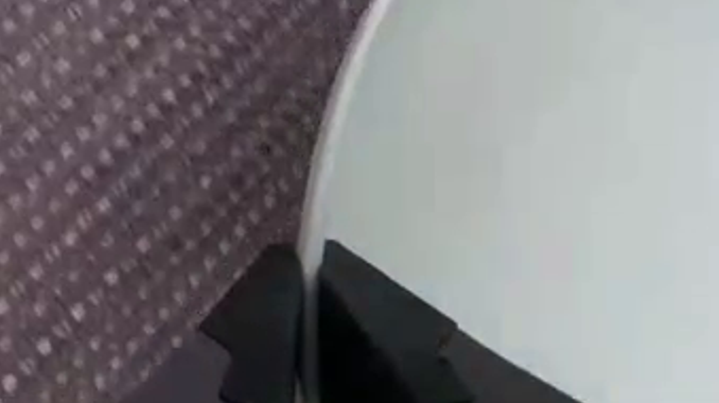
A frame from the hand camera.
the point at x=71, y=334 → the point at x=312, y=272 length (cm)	8.5
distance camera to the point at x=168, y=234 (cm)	16.1
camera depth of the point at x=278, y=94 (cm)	17.2
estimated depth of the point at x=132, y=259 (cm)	15.7
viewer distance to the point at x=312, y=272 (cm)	9.5
